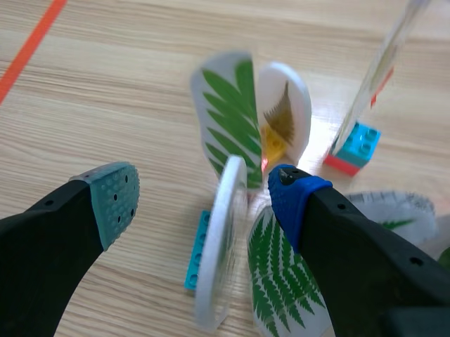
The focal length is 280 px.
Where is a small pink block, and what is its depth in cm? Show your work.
Position in the image: (344, 166)
Endpoints: (326, 158), (357, 172)
Apparent size = sqrt((357 - 326)^2 + (172 - 158)^2) = 34 px
True size: about 3.1 cm
Distance = focal length * true size / apparent size = 280 * 3.1 / 34 = 25.5 cm
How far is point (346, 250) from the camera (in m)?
0.09
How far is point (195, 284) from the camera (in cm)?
22.5
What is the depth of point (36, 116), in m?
0.31
